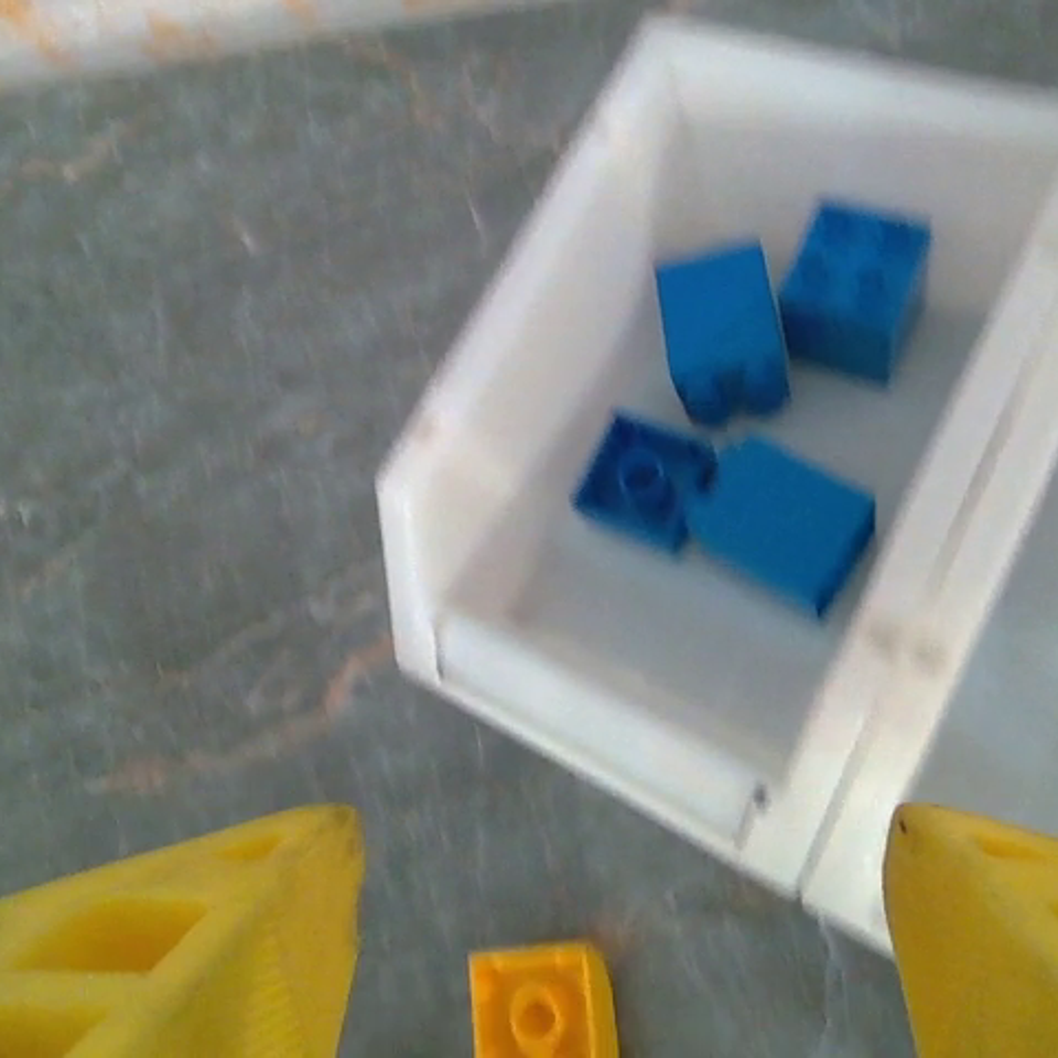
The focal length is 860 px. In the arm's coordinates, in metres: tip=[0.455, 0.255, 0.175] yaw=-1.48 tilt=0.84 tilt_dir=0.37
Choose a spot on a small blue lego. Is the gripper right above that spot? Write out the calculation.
Small blue lego: pixel (649, 468)
Spot straight below the gripper: (761, 836)
Gap right in the picture ≈ -0.029 m
Gap up in the picture ≈ 0.099 m
Picture right, in the arm's axes = (cos(yaw), sin(yaw)) = (cos(-1.48), sin(-1.48)) = (0.091, -0.996)
Picture up, in the arm's axes = (-sin(yaw), cos(yaw)) = (0.996, 0.091)
Move = gap right × picture right + gap up × picture up = -0.029 × (0.091, -0.996) + 0.099 × (0.996, 0.091) = (0.096, 0.038) m
New position = tip + move = (0.455, 0.255) + (0.096, 0.038) = (0.551, 0.293) m
Distance to move = √(0.096² + 0.038²) = 0.103 m
Lined up (within 0.02 m)? 0.103 ≥ 0.02, so no
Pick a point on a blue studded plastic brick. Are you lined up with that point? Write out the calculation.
Blue studded plastic brick: pixel (728, 362)
Spot straight below the gripper: (761, 836)
Gap right in the picture ≈ -0.004 m
Gap up in the picture ≈ 0.123 m
Picture right, in the arm's axes = (cos(yaw), sin(yaw)) = (cos(-1.48), sin(-1.48)) = (0.091, -0.996)
Picture up, in the arm's axes = (-sin(yaw), cos(yaw)) = (0.996, 0.091)
Move = gap right × picture right + gap up × picture up = -0.004 × (0.091, -0.996) + 0.123 × (0.996, 0.091) = (0.122, 0.015) m
New position = tip + move = (0.455, 0.255) + (0.122, 0.015) = (0.577, 0.270) m
Distance to move = √(0.122² + 0.015²) = 0.123 m
Lined up (within 0.02 m)? 0.123 ≥ 0.02, so no
